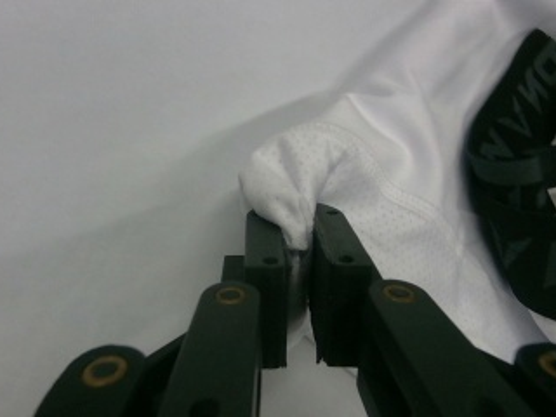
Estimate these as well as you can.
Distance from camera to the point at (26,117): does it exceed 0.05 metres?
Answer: yes
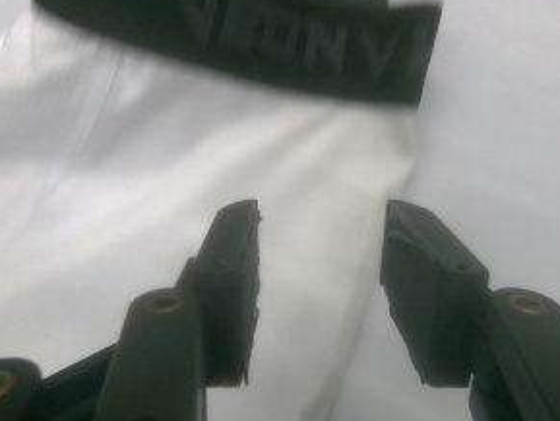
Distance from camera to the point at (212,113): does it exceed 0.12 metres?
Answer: yes
